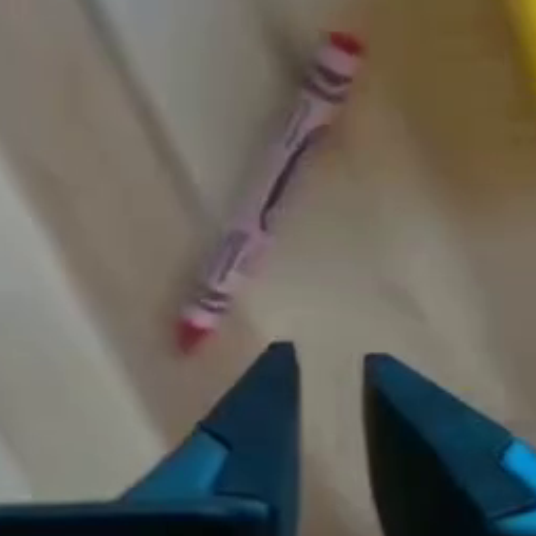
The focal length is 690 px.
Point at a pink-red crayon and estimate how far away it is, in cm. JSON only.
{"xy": [336, 66], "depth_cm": 15.6}
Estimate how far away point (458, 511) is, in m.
0.066
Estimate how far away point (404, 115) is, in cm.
15.8
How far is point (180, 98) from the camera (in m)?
0.165
